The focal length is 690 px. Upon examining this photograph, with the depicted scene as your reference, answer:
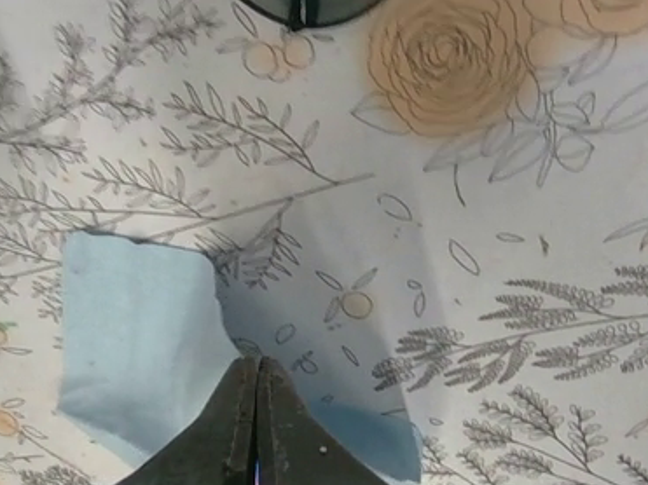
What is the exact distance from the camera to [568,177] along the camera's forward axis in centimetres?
18.6

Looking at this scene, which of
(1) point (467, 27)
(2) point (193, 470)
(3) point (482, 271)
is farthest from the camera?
(3) point (482, 271)

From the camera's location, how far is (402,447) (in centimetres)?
22.8

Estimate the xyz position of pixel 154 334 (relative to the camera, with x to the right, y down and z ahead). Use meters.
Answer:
(-0.057, 0.031, 0.226)

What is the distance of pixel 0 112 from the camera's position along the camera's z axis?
0.202m

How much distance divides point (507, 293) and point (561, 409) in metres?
0.044

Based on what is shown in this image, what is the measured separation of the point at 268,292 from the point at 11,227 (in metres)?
0.088

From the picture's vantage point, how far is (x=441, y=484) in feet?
0.765

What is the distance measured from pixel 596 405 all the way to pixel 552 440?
18mm

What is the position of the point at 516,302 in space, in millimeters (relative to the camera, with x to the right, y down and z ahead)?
(55, 18, 203)

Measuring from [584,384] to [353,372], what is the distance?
6.9 centimetres

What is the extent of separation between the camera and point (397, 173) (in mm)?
193

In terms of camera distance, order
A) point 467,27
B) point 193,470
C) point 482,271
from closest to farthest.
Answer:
point 193,470, point 467,27, point 482,271

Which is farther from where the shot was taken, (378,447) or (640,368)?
(378,447)

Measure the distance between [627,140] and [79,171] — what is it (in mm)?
153

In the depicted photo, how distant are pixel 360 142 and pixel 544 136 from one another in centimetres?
4.7

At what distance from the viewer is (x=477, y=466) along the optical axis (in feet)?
0.748

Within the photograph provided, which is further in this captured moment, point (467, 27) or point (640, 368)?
point (640, 368)

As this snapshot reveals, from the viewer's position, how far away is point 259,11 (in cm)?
17.4

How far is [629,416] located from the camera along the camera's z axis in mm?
212

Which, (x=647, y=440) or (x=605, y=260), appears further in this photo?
(x=647, y=440)

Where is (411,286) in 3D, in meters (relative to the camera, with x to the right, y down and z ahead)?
(0.025, 0.013, 0.205)

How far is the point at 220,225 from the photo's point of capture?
8.13 inches
